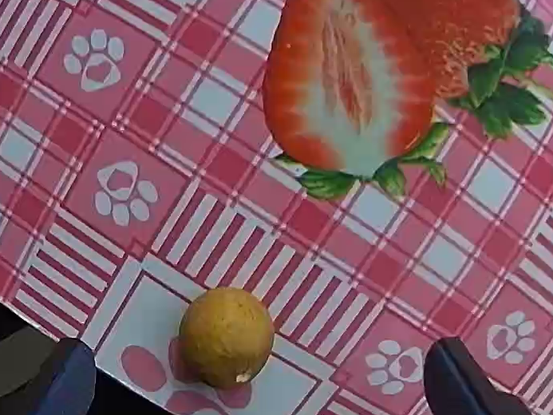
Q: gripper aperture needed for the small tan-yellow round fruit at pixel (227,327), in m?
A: 0.030m
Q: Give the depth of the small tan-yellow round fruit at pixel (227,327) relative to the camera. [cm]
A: 14.8cm
